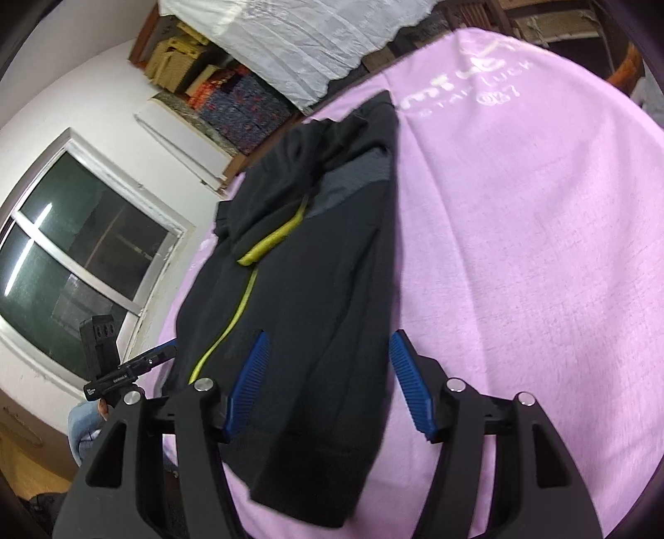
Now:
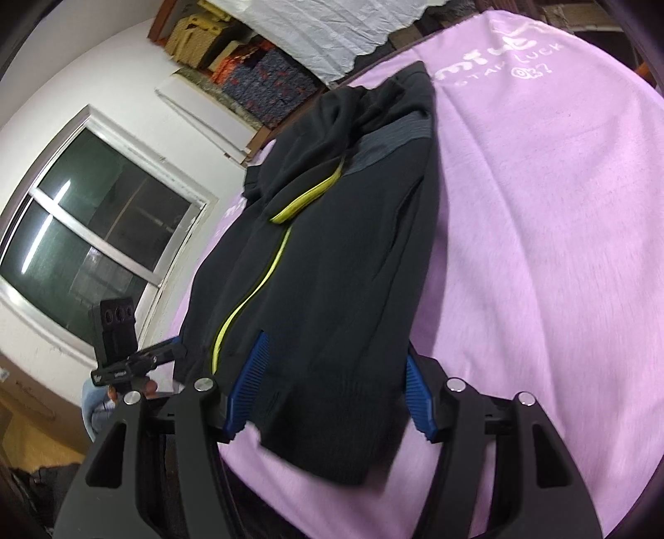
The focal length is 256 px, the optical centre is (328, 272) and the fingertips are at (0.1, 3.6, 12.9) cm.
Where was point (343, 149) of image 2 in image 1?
[306, 188]
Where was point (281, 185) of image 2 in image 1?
[248, 226]
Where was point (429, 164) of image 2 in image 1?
[386, 210]
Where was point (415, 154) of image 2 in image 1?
[373, 199]
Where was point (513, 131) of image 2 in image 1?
[475, 167]
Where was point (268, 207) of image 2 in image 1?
[235, 248]
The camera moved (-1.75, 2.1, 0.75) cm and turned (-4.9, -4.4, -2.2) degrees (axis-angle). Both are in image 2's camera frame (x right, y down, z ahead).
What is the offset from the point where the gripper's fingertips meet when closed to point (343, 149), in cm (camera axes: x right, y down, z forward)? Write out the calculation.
Same point in image 1: (306, 188)
Lens distortion: too large to triangulate
Depth by eye ~ 25.5 cm
Right of the camera ~ 1.6 cm
Down from the camera ~ -13.4 cm
From the fingertips = (right, down, depth) - fingertips = (1.6, -13.4, 25.5) - (0.1, 3.6, 12.9) = (1.5, -17.0, 12.6) cm
Is that point where the fingertips would close? no
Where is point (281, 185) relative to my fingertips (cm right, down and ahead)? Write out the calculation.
Same point in image 1: (248, 226)
Lens distortion: too large to triangulate
Depth by eye ~ 27.9 cm
Right of the camera ~ -5.4 cm
Down from the camera ~ -10.1 cm
From the fingertips = (right, down, depth) - fingertips = (-5.4, -10.1, 27.9) - (0.1, 3.6, 12.9) = (-5.5, -13.7, 15.0) cm
Is that point where the fingertips would close? no
